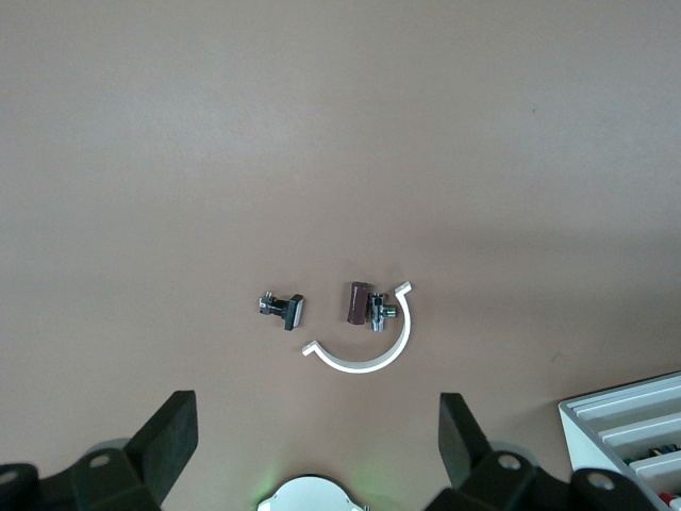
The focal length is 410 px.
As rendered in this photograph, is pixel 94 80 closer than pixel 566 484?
No

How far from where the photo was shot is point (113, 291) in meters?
0.654

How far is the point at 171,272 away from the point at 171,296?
4.0cm

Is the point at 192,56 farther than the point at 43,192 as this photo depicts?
No

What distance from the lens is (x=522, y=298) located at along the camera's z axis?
2.099 ft

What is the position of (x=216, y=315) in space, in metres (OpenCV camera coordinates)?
(-0.203, 0.089, 0.658)

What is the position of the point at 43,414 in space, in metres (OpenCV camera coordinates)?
(-0.517, 0.266, 0.703)

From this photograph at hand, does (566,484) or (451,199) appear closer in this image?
(566,484)

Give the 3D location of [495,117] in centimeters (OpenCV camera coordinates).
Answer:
(21.6, -20.3, 58.5)

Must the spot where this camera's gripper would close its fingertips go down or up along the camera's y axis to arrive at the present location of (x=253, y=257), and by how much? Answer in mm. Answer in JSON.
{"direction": "up", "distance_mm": 67}

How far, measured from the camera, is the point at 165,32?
1.876 ft

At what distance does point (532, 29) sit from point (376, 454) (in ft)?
2.276

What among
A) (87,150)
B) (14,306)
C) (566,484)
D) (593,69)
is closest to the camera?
(566,484)

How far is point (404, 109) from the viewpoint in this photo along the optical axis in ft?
1.922

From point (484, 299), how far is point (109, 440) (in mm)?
679

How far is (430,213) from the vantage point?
0.616 meters

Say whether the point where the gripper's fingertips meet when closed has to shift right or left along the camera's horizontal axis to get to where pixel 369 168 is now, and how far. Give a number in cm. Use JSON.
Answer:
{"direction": "right", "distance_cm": 4.8}

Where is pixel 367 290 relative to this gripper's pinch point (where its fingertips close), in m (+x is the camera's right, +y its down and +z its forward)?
(0.046, -0.017, 0.460)

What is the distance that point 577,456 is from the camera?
647mm

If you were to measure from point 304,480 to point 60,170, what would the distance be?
633 millimetres

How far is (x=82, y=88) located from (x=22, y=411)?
0.547 meters

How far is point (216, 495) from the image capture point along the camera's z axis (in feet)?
2.390

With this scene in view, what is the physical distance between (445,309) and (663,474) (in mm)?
338

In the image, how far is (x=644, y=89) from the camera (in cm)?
57.2

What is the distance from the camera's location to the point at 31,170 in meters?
0.616

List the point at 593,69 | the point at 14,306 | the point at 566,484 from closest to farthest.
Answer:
the point at 566,484 < the point at 593,69 < the point at 14,306

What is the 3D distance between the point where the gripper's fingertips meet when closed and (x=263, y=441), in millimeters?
607
